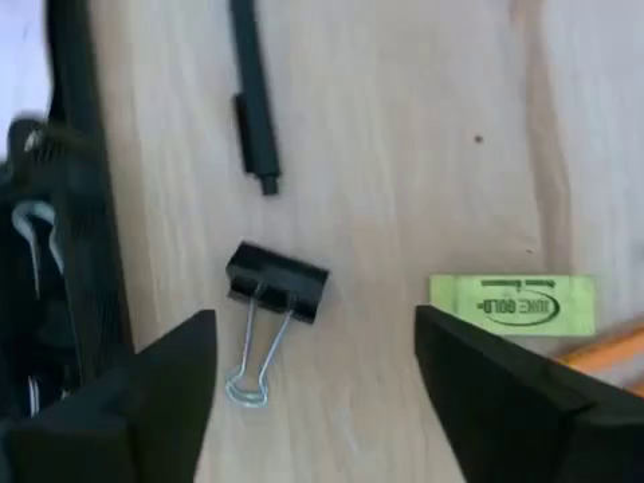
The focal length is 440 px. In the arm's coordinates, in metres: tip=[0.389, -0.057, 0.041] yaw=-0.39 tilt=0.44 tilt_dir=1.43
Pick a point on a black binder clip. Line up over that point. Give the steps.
Black binder clip: pixel (275, 285)
Going straight down, the gripper lands at: (315, 310)
Gap right in the image: about -0.013 m
Gap up in the image: about 0.009 m
Image right, in the arm's axes = (cos(yaw), sin(yaw)) = (cos(-0.39), sin(-0.39)) = (0.925, -0.380)
Image up, in the arm's axes = (-sin(yaw), cos(yaw)) = (0.380, 0.925)
Move = gap right * image right + gap up * image up = -0.013 * (0.925, -0.380) + 0.009 * (0.380, 0.925) = (-0.009, 0.013) m
Target = tip + move = (0.389, -0.057) + (-0.009, 0.013) = (0.380, -0.044) m
Length of the move = sqrt((-0.009)^2 + 0.013^2) = 0.016 m
Lined up before moving (within 0.02 m)? 0.016 < 0.02, so yes
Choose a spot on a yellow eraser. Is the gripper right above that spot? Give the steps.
Yellow eraser: pixel (513, 305)
Going straight down, the gripper lands at: (315, 310)
Gap right in the image: about 0.062 m
Gap up in the image: about 0.002 m
Image right, in the arm's axes = (cos(yaw), sin(yaw)) = (cos(-0.39), sin(-0.39)) = (0.925, -0.380)
Image up, in the arm's axes = (-sin(yaw), cos(yaw)) = (0.380, 0.925)
Move = gap right * image right + gap up * image up = 0.062 * (0.925, -0.380) + 0.002 * (0.380, 0.925) = (0.058, -0.022) m
Target = tip + move = (0.389, -0.057) + (0.058, -0.022) = (0.447, -0.079) m
Length of the move = sqrt(0.058^2 + (-0.022)^2) = 0.062 m
Lined up (within 0.02 m)? 0.062 >= 0.02, so no
